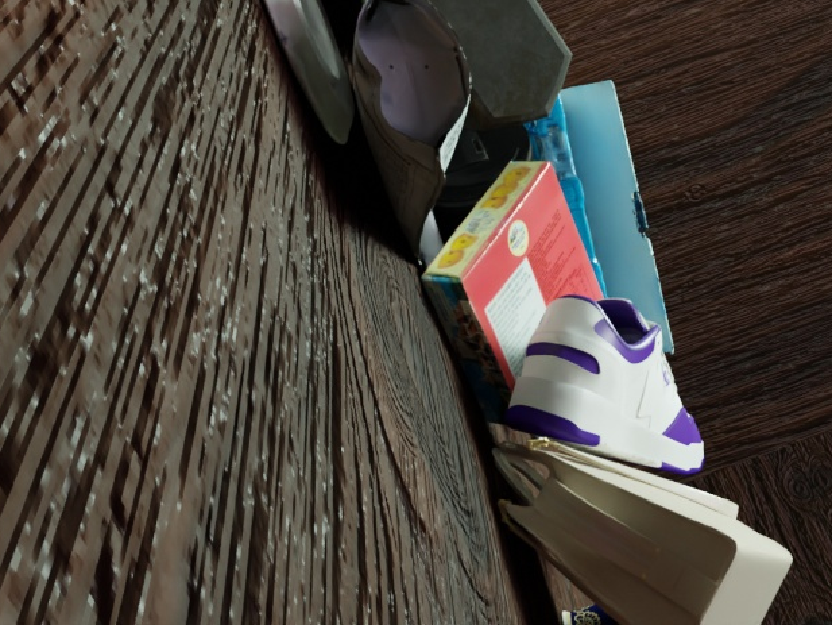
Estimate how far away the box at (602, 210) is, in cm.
105.9
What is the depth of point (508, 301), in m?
0.902
